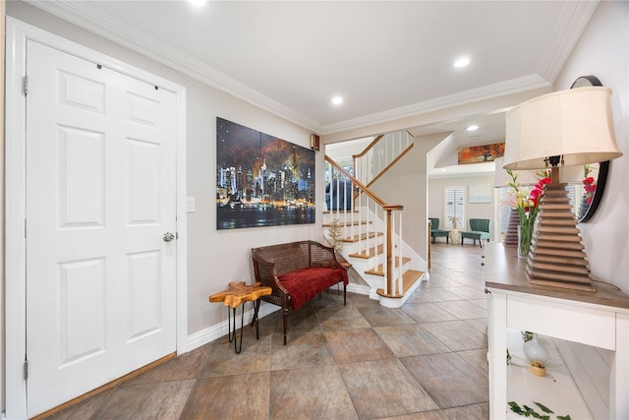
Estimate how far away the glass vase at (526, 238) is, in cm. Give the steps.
Endpoints: (525, 225), (524, 257)
Real size ≈ 22.2 cm
Apparent size = sqrt((525 - 524)^2 + (257 - 225)^2) = 32 px
Focal length ≈ 230 px
Distance from the camera = focal length * real size / apparent size = 230 * 22.2 / 32 = 159.6 cm
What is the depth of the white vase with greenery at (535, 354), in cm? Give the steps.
Endpoints: (528, 333), (543, 376)
Real size ≈ 27.3 cm
Apparent size = sqrt((543 - 528)^2 + (376 - 333)^2) = 46 px
Distance from the camera = focal length * real size / apparent size = 230 * 27.3 / 46 = 136.5 cm
